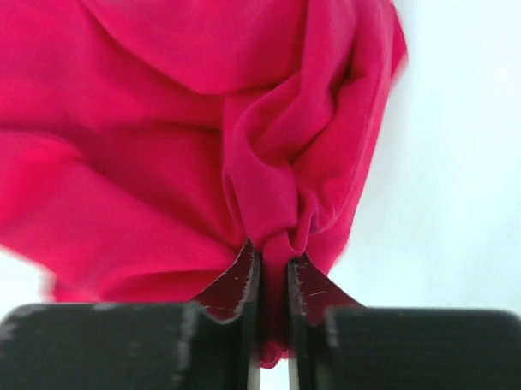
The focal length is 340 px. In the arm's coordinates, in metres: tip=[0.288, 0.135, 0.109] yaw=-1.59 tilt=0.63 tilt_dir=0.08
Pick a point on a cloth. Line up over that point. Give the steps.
Cloth: at (174, 132)
Where the gripper would land: (275, 245)
Gap right in the image: about -0.055 m
Gap up in the image: about 0.048 m
Image right, in the arm's axes = (cos(yaw), sin(yaw)) = (cos(-1.59), sin(-1.59)) = (-0.019, -1.000)
Image up, in the arm's axes = (-sin(yaw), cos(yaw)) = (1.000, -0.019)
Move = gap right * image right + gap up * image up = -0.055 * (-0.019, -1.000) + 0.048 * (1.000, -0.019) = (0.049, 0.054) m
New position = tip + move = (0.288, 0.135) + (0.049, 0.054) = (0.337, 0.189) m
Length of the move = sqrt(0.049^2 + 0.054^2) = 0.073 m
Already lined up (within 0.02 m)? 0.073 >= 0.02, so no
